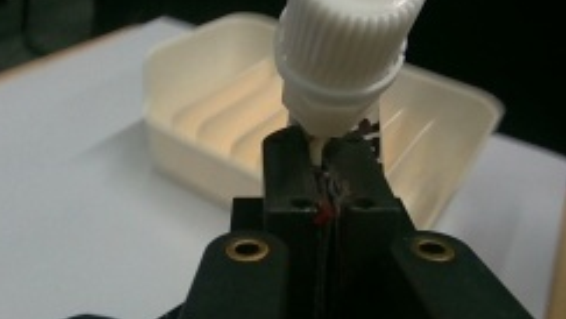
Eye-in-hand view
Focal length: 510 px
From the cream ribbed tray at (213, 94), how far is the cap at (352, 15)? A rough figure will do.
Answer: Straight line: 31 centimeters.
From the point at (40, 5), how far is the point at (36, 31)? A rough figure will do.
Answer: Straight line: 29 centimeters.
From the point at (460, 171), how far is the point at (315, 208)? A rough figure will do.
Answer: Straight line: 28 centimeters.
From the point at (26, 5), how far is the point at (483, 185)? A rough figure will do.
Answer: Straight line: 205 centimeters.
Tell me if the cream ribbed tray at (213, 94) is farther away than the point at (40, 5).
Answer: No
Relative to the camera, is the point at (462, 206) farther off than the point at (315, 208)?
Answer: Yes
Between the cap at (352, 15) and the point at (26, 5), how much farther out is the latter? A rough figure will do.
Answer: 189 centimeters behind.
